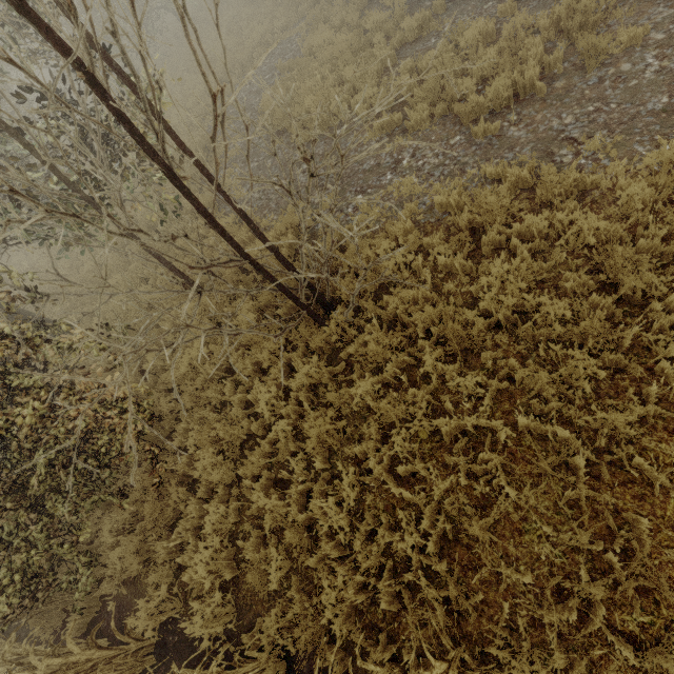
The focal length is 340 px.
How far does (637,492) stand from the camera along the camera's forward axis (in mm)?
3389

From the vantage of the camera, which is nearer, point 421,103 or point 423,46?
point 421,103

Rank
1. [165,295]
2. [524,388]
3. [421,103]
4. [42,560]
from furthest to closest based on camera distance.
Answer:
[165,295]
[421,103]
[42,560]
[524,388]

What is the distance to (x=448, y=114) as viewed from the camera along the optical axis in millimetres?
7371

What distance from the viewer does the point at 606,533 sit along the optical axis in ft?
11.0

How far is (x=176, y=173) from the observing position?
344cm

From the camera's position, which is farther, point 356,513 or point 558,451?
point 356,513

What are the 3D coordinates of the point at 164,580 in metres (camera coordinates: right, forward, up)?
(-2.55, 4.98, -3.61)

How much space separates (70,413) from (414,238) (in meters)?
5.90

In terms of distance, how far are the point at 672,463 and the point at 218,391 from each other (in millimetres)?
6398

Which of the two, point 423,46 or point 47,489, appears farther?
point 423,46

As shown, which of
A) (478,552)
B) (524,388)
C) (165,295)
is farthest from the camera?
(165,295)

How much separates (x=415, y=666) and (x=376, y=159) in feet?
28.3

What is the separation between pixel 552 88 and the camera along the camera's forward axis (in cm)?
636

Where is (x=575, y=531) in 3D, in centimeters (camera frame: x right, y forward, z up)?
(245, 346, -200)

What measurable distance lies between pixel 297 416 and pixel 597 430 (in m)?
3.97

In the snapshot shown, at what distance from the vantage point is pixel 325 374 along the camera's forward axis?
5.36 m

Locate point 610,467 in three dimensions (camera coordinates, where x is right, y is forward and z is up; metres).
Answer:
(2.89, 3.57, -1.38)

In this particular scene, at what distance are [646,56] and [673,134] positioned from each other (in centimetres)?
204

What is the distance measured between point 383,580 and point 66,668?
392cm

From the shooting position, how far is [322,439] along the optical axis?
15.6 ft

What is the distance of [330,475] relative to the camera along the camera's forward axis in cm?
481

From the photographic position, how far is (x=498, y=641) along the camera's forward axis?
10.4ft
